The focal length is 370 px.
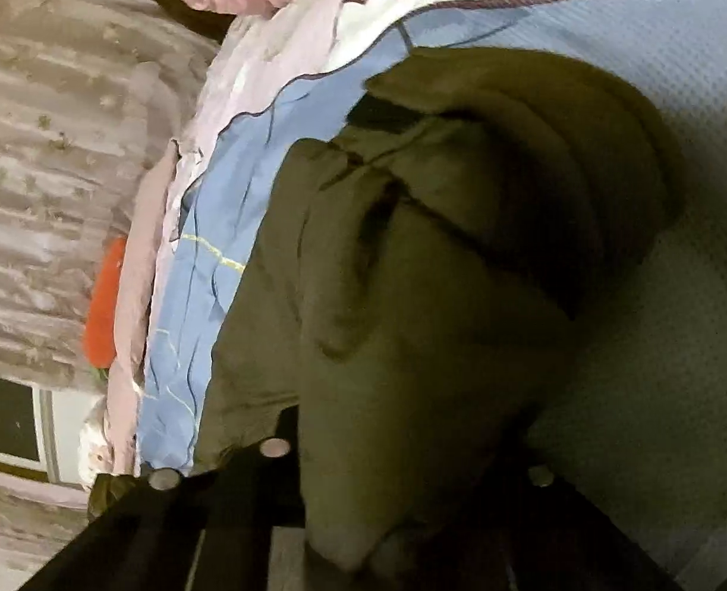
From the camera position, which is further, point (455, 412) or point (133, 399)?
point (133, 399)

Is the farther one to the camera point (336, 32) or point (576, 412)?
point (336, 32)

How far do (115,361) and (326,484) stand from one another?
1385 millimetres

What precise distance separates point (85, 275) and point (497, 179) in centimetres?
150.0

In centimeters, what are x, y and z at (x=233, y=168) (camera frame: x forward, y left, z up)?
(31.4, 12.2, 11.9)

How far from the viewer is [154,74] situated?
101.8cm

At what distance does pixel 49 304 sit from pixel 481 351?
1.56m

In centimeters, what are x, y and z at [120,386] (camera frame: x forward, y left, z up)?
(100.2, 80.5, -31.1)

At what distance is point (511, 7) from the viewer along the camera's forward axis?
89 mm

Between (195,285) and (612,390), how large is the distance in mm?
369

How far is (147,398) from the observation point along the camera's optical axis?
0.64m

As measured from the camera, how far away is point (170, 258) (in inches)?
25.44

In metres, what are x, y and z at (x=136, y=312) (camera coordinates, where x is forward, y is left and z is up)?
(0.894, 0.641, -0.053)

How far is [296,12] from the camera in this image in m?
0.30

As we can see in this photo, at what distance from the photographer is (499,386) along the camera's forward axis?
0.07 metres

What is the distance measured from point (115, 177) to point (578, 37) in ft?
4.77

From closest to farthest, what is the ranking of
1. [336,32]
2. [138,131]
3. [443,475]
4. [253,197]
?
[443,475] < [336,32] < [253,197] < [138,131]

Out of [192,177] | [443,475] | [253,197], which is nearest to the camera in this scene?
[443,475]

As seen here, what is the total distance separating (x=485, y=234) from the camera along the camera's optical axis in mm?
66

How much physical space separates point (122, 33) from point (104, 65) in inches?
5.89

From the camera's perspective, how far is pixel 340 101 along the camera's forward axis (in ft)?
0.58

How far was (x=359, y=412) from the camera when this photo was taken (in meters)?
0.07

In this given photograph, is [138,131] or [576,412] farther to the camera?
[138,131]
